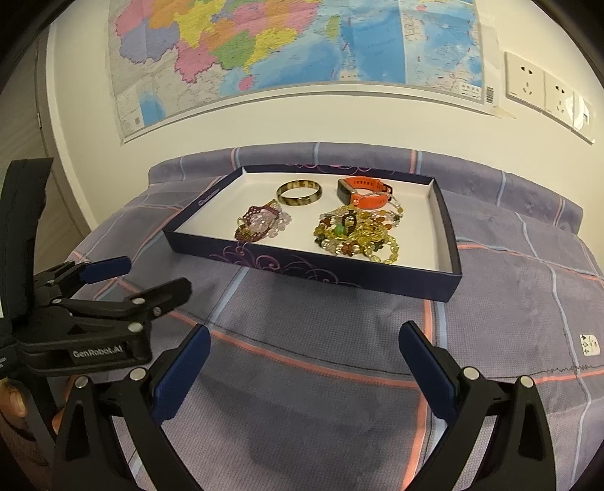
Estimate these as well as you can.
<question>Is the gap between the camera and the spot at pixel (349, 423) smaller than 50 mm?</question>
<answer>nope</answer>
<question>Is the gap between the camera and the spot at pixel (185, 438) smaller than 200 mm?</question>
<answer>yep</answer>
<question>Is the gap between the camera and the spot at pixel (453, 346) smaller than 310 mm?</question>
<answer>yep</answer>
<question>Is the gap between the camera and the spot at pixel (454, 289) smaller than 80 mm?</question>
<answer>nope</answer>
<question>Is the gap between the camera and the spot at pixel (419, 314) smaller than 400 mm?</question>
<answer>yep</answer>
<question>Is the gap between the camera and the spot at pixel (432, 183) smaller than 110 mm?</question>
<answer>nope</answer>
